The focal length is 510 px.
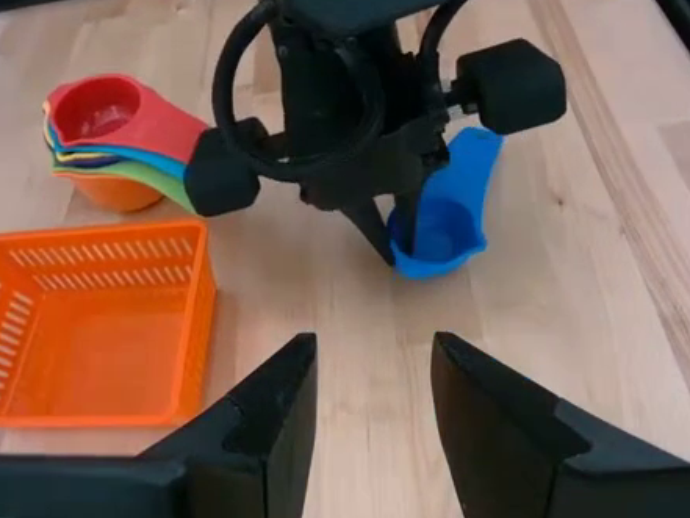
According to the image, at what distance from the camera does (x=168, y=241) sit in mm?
291

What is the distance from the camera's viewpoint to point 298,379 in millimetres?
81

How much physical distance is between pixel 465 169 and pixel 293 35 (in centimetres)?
14.6

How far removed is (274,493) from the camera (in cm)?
6.3

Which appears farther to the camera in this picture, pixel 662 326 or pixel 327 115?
pixel 662 326

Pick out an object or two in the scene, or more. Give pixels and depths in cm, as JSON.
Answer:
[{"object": "basket", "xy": [55, 329], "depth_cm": 31.9}]

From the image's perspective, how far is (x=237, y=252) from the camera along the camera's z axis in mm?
336

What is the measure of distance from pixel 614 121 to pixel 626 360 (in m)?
0.175

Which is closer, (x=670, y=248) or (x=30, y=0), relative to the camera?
(x=670, y=248)

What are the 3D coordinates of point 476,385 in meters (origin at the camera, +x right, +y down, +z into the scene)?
(0.021, 0.020, 0.081)

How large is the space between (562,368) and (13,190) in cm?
41.9

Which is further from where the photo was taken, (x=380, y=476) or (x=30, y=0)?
(x=30, y=0)

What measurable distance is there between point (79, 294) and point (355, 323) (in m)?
0.186

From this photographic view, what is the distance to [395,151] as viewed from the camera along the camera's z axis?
22.3cm

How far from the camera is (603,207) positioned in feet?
1.049

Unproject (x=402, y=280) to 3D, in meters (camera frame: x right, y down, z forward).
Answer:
(0.035, 0.013, 0.310)

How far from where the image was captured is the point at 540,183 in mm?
334

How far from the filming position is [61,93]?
13.13 inches
